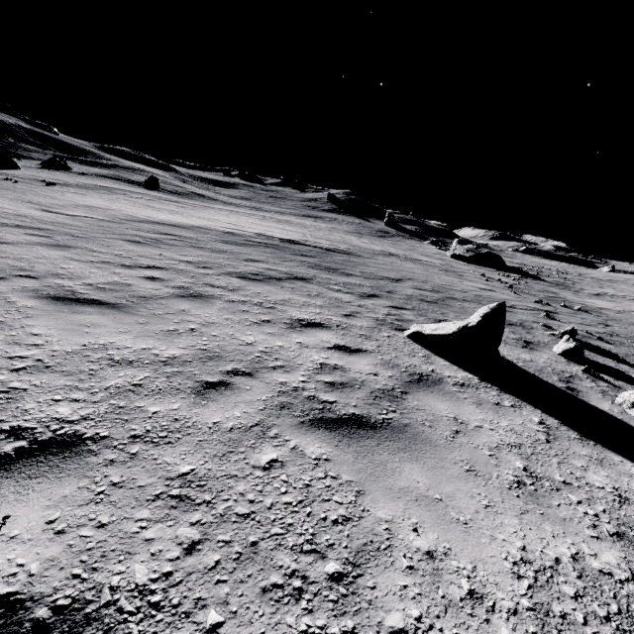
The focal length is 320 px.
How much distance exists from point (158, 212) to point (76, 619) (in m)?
20.4

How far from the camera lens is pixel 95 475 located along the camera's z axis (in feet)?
6.35

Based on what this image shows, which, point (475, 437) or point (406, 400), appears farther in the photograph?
point (406, 400)

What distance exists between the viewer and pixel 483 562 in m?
1.94

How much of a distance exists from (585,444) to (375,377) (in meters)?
2.48

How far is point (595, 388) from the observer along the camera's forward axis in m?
5.71

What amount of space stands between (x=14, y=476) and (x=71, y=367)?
4.35 feet

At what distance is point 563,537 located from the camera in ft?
7.43

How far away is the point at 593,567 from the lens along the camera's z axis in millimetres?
2082

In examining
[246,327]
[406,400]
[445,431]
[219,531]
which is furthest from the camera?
[246,327]

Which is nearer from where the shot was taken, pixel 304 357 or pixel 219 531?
pixel 219 531

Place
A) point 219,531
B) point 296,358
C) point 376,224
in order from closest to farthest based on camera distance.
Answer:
point 219,531, point 296,358, point 376,224

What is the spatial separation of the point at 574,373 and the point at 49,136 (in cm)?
7733

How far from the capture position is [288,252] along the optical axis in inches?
564

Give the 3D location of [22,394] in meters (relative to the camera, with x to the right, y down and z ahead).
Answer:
(-2.28, 0.60, 2.46)

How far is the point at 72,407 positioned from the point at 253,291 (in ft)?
15.6

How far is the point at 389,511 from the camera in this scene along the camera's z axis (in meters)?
2.15

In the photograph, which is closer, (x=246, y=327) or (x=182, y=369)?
(x=182, y=369)

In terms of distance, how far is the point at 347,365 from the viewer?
4324mm

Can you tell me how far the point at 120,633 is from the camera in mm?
1285

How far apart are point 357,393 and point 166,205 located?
24.5m

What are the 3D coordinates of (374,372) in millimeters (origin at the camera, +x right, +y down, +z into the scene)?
(781, 755, 4273)

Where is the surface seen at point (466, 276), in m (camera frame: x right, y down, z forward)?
(9.23, -2.48, 19.62)
